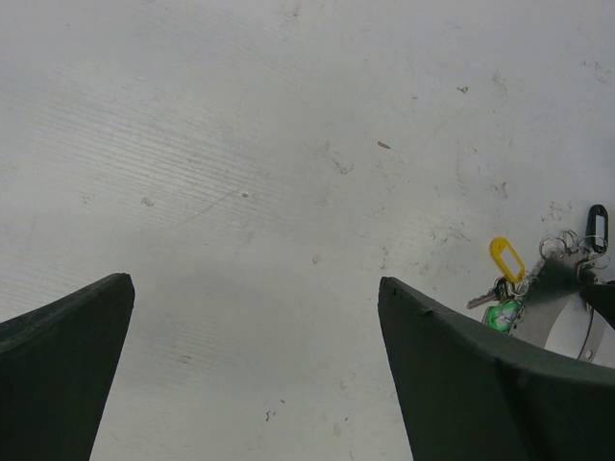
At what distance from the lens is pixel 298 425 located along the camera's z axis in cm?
33.7

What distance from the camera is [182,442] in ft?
1.001

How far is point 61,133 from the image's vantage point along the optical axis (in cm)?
26.9

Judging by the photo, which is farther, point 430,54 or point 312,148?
point 430,54

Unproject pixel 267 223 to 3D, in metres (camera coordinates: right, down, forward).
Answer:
(-0.032, -0.005, 0.321)

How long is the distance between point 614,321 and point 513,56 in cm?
25.2

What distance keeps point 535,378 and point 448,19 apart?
37.5 centimetres

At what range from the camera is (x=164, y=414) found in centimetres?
30.0

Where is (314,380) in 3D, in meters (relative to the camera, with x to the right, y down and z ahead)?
(0.005, 0.123, 0.340)

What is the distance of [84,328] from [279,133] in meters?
0.241

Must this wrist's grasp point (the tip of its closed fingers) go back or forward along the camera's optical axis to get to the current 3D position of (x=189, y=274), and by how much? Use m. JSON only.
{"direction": "forward", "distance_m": 0.154}

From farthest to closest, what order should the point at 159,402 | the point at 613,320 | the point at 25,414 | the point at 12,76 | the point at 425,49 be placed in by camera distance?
the point at 613,320 > the point at 425,49 > the point at 159,402 > the point at 12,76 > the point at 25,414

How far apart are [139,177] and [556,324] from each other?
1.333ft

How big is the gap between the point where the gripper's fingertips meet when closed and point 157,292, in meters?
0.175

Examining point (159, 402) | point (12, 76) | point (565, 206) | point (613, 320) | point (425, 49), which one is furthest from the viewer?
point (565, 206)

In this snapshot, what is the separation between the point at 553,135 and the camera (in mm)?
412

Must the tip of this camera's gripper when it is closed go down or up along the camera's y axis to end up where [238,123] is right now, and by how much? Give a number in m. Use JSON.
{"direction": "up", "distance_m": 0.099}

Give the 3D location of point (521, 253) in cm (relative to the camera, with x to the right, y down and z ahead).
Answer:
(19.8, 2.1, 40.5)

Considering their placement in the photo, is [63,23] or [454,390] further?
[63,23]

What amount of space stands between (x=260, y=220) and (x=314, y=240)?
47 mm

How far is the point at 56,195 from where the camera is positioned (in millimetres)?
269

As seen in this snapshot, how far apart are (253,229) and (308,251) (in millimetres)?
49

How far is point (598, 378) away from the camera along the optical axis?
6.6 centimetres

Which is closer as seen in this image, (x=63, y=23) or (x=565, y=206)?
(x=63, y=23)

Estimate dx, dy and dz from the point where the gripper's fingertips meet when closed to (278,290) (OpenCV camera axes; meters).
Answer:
(-0.004, 0.028, 0.178)

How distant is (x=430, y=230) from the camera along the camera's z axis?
0.371 meters

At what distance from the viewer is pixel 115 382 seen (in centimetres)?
28.7
